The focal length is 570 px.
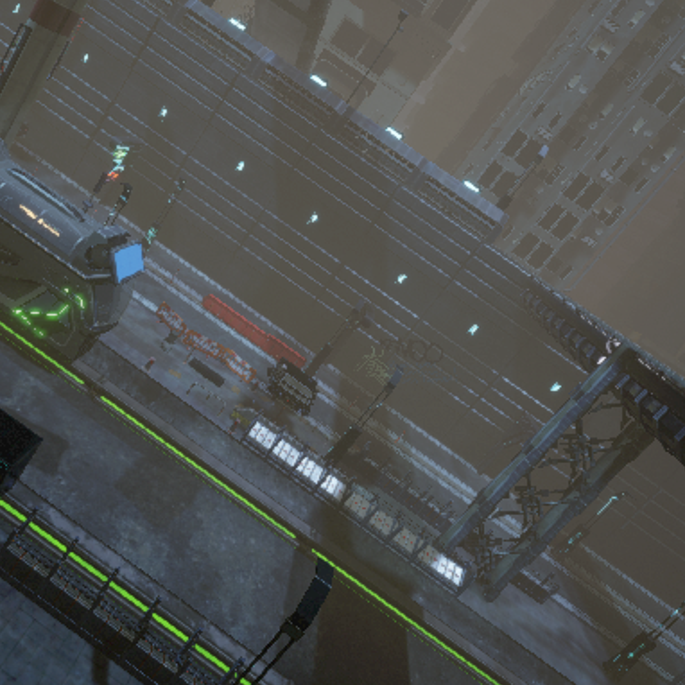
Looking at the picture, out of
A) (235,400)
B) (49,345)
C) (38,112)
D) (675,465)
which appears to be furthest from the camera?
(675,465)

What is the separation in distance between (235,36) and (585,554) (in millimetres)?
38791

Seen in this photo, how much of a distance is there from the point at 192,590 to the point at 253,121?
2624cm

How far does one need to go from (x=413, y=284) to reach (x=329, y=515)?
55.1 feet

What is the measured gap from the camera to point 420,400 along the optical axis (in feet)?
128

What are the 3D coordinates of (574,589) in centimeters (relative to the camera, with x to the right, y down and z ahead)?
(1195, 1272, 3455)

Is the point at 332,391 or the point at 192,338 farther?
the point at 332,391

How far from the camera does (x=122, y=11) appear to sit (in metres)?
31.7

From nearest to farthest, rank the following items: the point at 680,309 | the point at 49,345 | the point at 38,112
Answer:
the point at 49,345
the point at 38,112
the point at 680,309

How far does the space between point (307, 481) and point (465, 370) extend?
54.5 ft

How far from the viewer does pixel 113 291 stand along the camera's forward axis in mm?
19609

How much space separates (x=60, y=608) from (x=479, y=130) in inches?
2381

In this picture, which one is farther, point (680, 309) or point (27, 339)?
point (680, 309)

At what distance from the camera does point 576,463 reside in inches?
978

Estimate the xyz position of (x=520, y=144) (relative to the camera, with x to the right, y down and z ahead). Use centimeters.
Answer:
(1416, -1628, 4689)

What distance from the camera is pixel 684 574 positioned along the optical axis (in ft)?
138

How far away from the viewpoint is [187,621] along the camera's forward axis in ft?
53.0

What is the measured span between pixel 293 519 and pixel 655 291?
2118 inches

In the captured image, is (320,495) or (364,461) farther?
(364,461)

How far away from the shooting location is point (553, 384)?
126ft

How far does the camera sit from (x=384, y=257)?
119ft

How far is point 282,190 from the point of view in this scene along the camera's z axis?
115 ft

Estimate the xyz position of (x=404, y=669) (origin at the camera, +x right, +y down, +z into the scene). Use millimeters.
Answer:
(1882, 11009, 21904)
